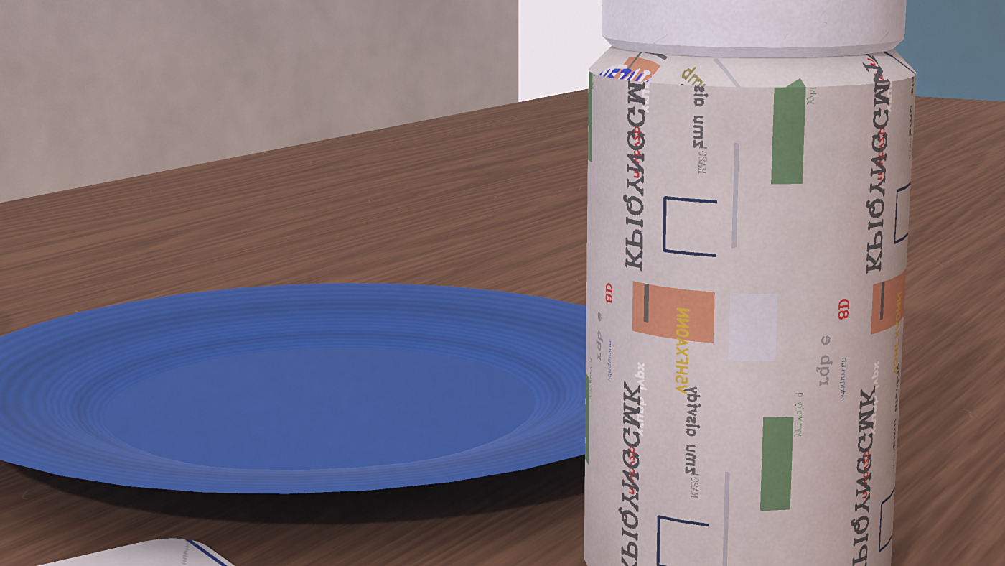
Prompt: how far away is the plate @ [298, 388] from the camera in this shot
(in cm)
Response: 48.8 centimetres

Prompt: how far away is the spot at [748, 308] from the camera in this shot
(in cm)
Response: 31.8 centimetres

Prompt: how far away is the spot at [693, 460] from the camera in this shot
(in cm)
Response: 32.7 centimetres

Prompt: how far away is the spot at [162, 352] from the camera in this shot
(in cm)
Response: 51.6 centimetres

Prompt: how far away is the spot at [616, 402] from the camera in this shot
(in cm)
Response: 33.7 centimetres

